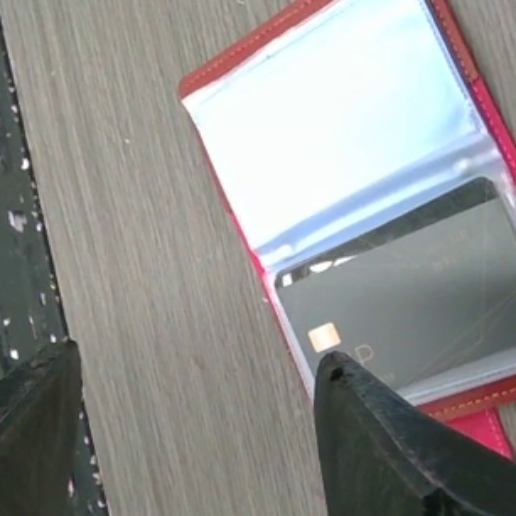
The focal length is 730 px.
In a per-half count of items, which half's total, right or left, does the grey credit card at [424, 299] add to?
Options: left | right
Answer: right
From a fixed spot the same distance from both, which of the grey credit card at [424, 299] or the card holder at [368, 167] would need more zoom to fill the frame?
Options: the card holder | the grey credit card
Answer: the grey credit card
At the same range, which of the card holder at [368, 167] or the grey credit card at [424, 299] would return more points to a depth camera?
Options: the grey credit card | the card holder
Answer: the card holder
